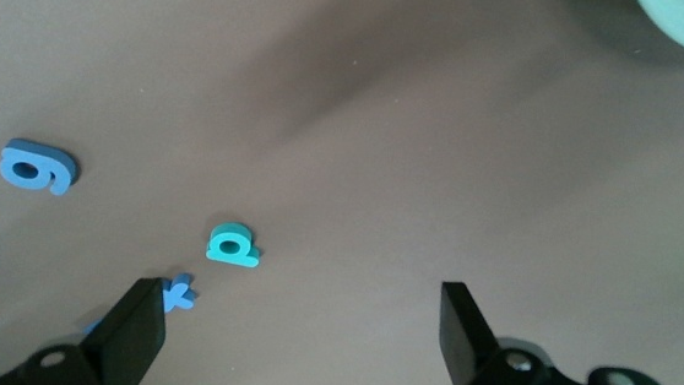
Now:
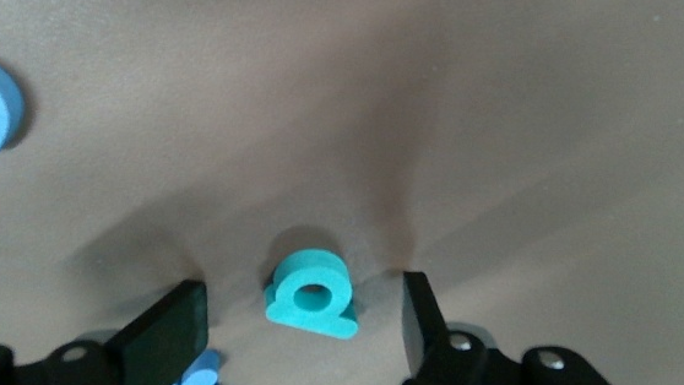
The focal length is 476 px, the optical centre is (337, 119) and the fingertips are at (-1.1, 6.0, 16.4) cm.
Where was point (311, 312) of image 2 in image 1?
[230, 254]
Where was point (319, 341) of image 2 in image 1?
[238, 268]
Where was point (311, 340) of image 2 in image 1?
[233, 268]
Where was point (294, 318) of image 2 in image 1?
[222, 257]
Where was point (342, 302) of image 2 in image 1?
[246, 248]
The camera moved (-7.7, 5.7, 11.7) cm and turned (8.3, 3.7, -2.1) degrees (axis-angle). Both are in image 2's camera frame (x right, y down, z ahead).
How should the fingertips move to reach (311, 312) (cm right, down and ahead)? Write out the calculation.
In image 1: (230, 254)
Lens distortion: small
With the camera's turn undone = (230, 254) rotated by (-8.3, -3.7, 2.1) degrees = (184, 330)
Shift in x = 184 - 311 = -127 px
Pixels from centre = 184 - 337 = -153 px
Depth = (focal length * move right - pixels from centre * move ahead) / shift = (476 * (-7.7) - (-153) * 11.7) / (-127) = (-3665.2 - (-1790.1)) / (-127) = -1875.1 / (-127) = 14.8 cm
Right of the camera = (x - centre x) * depth / focal length = (311 - 337) * 14.8 / 476 = -0.8 cm
Down from the camera = (y - centre y) * depth / focal length = (312 - 119) * 14.8 / 476 = 6.0 cm
Offset = (right, down, depth) - fingertips = (-0.8, 6.0, 14.8) - (-1.1, 6.0, 16.4) = (0.3, 0.0, -1.6) cm
Would closing now pinch that exact spot? yes
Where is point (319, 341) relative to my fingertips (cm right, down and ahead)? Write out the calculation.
In image 1: (238, 268)
Lens distortion: small
With the camera's turn undone = (238, 268) rotated by (-8.3, -3.7, 2.1) degrees = (191, 346)
Shift in x = 191 - 319 = -128 px
Pixels from centre = 191 - 337 = -146 px
Depth = (focal length * move right - pixels from centre * move ahead) / shift = (476 * (-7.7) - (-146) * 11.7) / (-128) = (-3665.2 - (-1708.2)) / (-128) = -1957 / (-128) = 15.3 cm
Right of the camera = (x - centre x) * depth / focal length = (319 - 337) * 15.3 / 476 = -0.6 cm
Down from the camera = (y - centre y) * depth / focal length = (341 - 119) * 15.3 / 476 = 7.1 cm
Offset = (right, down, depth) - fingertips = (-0.6, 7.1, 15.3) - (-1.1, 6.0, 16.4) = (0.5, 1.1, -1.1) cm
Would closing now pinch that exact spot? maybe
